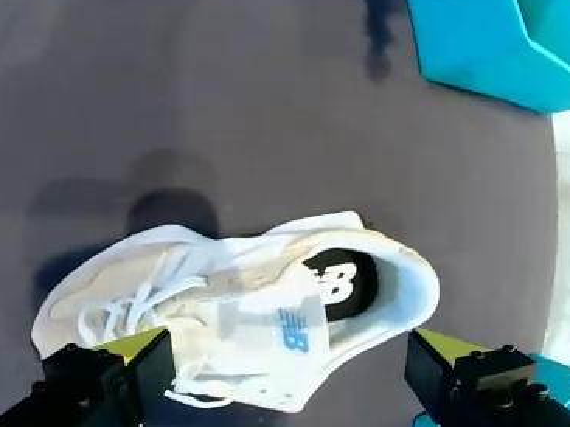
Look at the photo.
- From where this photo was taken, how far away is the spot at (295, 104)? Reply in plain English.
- The spot at (295, 104) sits about 27.0 centimetres away.
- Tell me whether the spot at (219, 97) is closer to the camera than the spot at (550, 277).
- Yes
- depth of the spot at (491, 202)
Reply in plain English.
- Roughly 35.2 centimetres.
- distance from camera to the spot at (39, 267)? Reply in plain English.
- 21.0 centimetres.
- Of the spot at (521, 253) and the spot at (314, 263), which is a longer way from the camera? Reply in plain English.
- The farther one is the spot at (521, 253).
